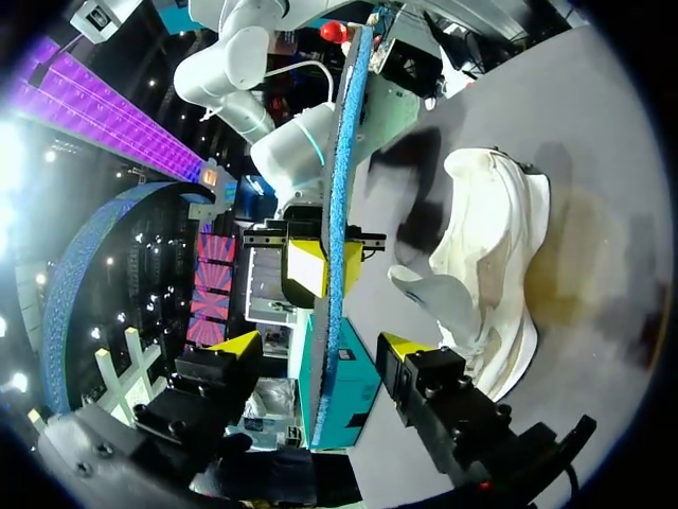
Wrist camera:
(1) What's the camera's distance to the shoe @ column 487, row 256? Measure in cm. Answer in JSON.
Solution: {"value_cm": 14}
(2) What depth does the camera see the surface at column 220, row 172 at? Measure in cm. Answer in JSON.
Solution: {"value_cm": 574}
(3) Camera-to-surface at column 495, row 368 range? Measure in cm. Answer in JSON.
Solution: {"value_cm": 14}
